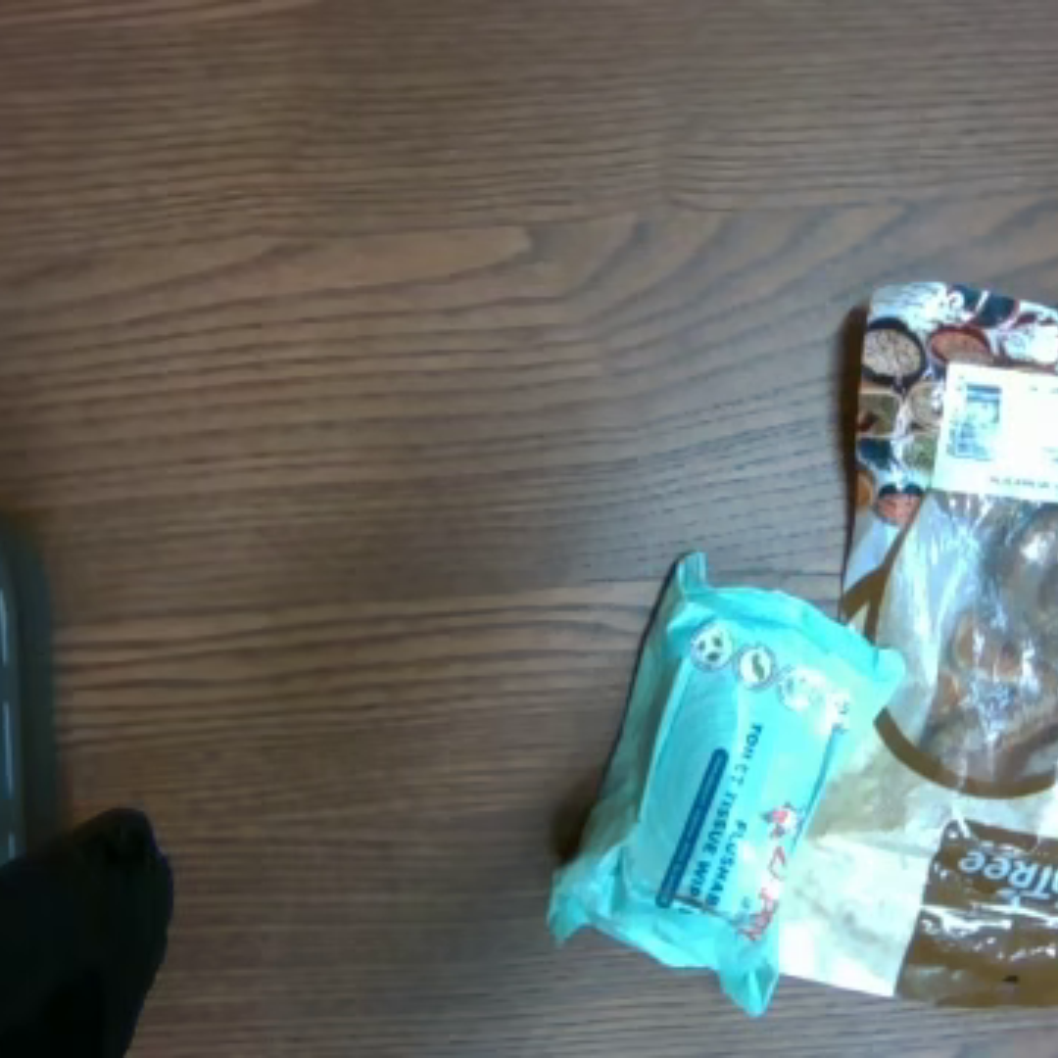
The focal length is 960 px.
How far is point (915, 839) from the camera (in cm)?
29.3
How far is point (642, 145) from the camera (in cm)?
32.6
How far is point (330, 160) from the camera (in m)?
0.322
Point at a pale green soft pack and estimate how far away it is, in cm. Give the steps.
Position in the image: (765, 686)
Opposite edges: (652, 954), (796, 600)
Size in the image = sqrt((796 - 652)^2 + (954 - 600)^2) = 382 px
Actual size: about 11.6 cm
Distance = focal length * actual size / size in the image = 960 * 11.6 / 382 = 29.2 cm
